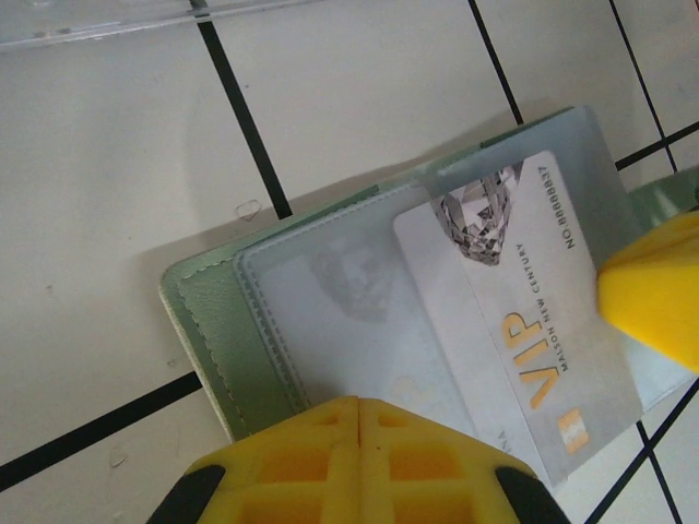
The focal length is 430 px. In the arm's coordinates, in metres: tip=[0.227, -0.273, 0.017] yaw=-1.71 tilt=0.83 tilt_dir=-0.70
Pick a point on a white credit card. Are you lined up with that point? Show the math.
White credit card: at (496, 251)
Going straight down, the gripper lands at: (332, 416)
Offset right in the image ≈ 0.038 m
Offset up in the image ≈ 0.041 m
Image right, in the arm's axes = (cos(yaw), sin(yaw)) = (cos(-1.71), sin(-1.71)) = (-0.139, -0.990)
Image up, in the arm's axes = (-sin(yaw), cos(yaw)) = (0.990, -0.139)
Move = offset right * image right + offset up * image up = 0.038 * (-0.139, -0.990) + 0.041 * (0.990, -0.139) = (0.035, -0.043) m
Goal = tip + move = (0.227, -0.273) + (0.035, -0.043) = (0.262, -0.316) m
Length of the move = sqrt(0.035^2 + (-0.043)^2) = 0.055 m
Lined up (within 0.02 m)? 0.055 >= 0.02, so no
